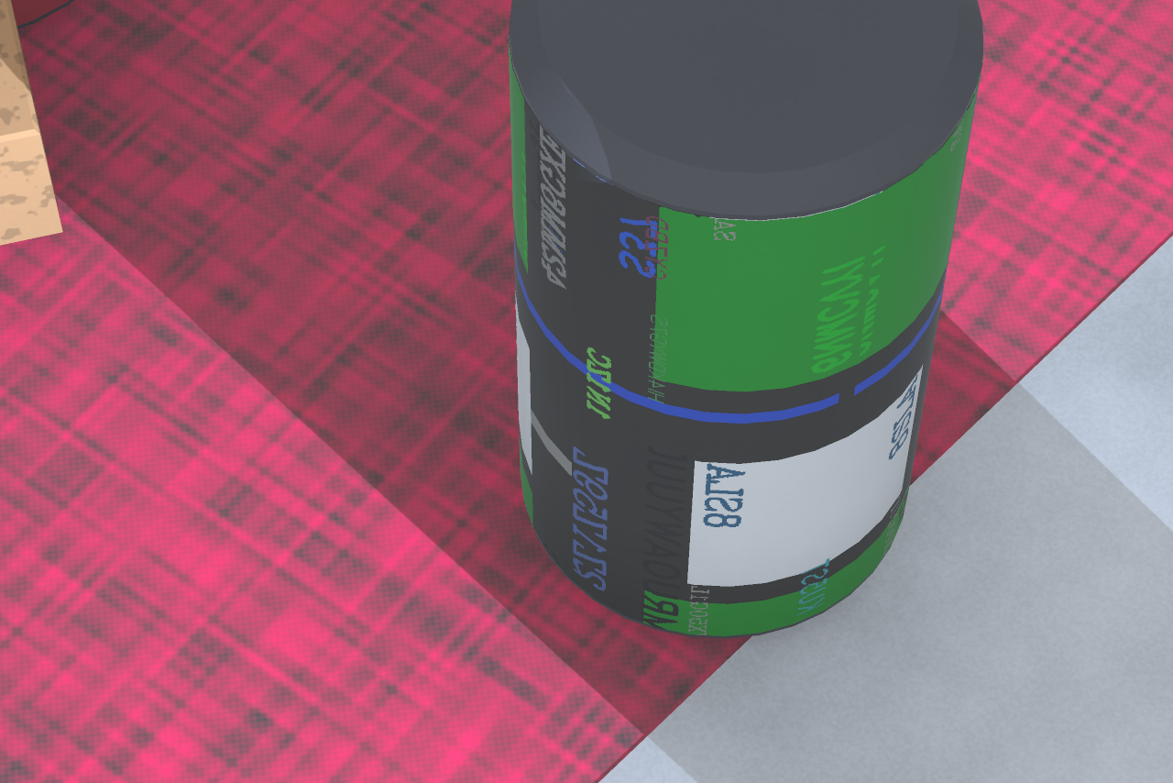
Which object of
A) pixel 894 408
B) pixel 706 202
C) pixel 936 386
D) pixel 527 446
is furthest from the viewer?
pixel 936 386

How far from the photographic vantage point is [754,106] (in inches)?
15.94

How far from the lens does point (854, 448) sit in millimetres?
457

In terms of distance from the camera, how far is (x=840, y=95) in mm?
406

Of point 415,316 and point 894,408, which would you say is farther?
point 415,316

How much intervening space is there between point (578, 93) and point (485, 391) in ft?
0.421

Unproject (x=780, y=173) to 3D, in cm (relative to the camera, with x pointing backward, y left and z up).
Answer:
(-39.9, -2.6, 2.9)

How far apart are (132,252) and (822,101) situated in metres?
0.179

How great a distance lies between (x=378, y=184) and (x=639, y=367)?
0.430 feet

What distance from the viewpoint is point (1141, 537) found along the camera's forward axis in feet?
1.673

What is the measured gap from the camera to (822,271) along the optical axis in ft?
1.354

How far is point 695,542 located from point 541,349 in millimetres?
41

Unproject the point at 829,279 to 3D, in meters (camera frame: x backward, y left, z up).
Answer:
(-0.415, -0.034, 0.015)

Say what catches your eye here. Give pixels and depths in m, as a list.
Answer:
- can (729, 290): 0.414 m

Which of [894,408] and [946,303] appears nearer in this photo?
[894,408]

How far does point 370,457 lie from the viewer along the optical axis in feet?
1.702

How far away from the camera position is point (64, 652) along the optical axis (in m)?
0.497

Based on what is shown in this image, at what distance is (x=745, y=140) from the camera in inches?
15.81
